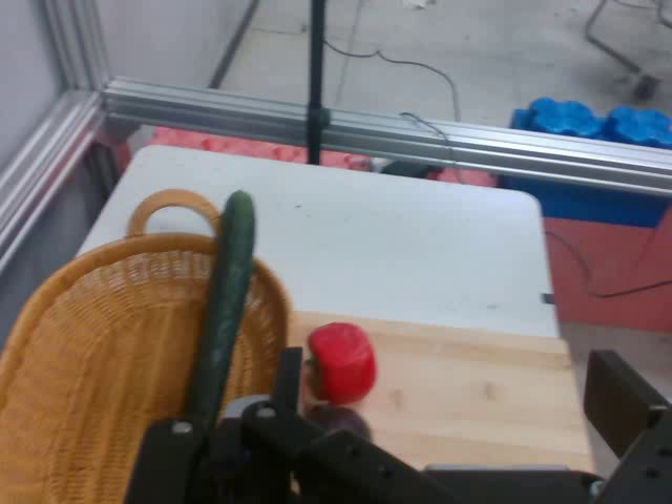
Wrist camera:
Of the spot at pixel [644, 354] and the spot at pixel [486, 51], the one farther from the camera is the spot at pixel [486, 51].
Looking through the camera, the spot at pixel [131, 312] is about 0.67 metres away.
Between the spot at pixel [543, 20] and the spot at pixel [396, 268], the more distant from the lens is the spot at pixel [543, 20].
